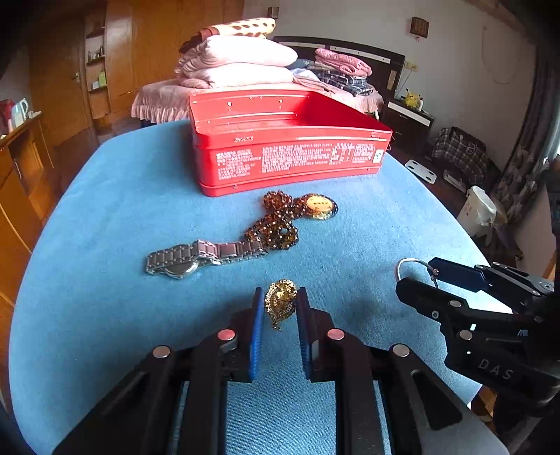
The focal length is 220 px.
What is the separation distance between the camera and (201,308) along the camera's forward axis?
13.3 cm

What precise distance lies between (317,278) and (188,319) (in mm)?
97

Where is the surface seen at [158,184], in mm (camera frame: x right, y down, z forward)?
(-143, -63, 219)

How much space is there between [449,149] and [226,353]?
91.86 inches

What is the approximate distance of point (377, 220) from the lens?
0.209m

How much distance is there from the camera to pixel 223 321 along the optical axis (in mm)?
129

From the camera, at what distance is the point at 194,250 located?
6.00 inches

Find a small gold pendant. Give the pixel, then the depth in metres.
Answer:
(279, 302), 0.120 metres

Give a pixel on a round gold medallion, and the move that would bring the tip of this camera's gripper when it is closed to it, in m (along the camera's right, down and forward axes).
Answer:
[317, 205], offset (0.036, -0.066, 0.070)

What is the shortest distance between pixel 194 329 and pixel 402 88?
105.26 inches

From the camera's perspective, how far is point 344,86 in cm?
135.9

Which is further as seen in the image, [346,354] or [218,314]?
[218,314]

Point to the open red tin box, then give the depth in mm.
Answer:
(287, 147), 199 mm

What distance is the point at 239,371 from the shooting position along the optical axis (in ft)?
0.200

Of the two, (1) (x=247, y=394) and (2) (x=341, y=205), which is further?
(2) (x=341, y=205)

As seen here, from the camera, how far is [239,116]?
0.354m

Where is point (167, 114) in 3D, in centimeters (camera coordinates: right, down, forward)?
(-74.6, -81.8, 110.7)

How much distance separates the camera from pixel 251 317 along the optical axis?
8.6cm

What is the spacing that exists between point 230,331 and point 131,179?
0.847ft

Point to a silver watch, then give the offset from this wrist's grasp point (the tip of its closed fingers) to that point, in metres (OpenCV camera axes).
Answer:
(196,256), offset (-0.061, -0.022, 0.019)

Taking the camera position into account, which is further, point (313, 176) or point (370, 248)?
point (313, 176)
